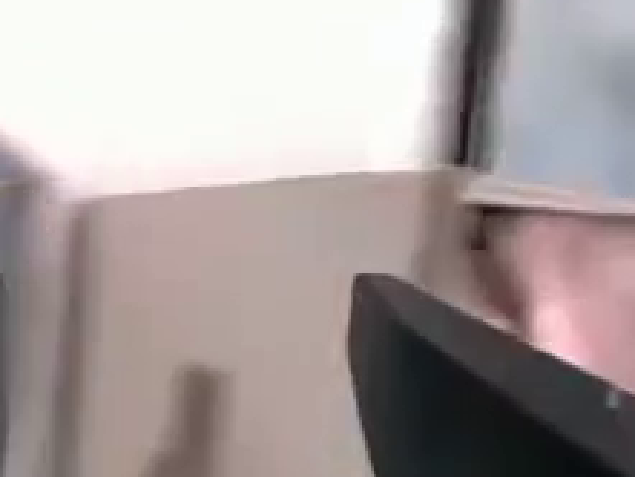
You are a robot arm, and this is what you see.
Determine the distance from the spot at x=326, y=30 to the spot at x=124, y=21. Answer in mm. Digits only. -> 136
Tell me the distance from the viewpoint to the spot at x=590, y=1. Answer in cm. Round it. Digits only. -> 235
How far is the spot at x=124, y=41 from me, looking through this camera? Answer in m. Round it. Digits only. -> 0.42
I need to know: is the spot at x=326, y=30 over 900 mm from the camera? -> Nope
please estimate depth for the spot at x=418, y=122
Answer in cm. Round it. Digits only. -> 58
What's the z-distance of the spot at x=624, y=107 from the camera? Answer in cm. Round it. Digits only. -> 244
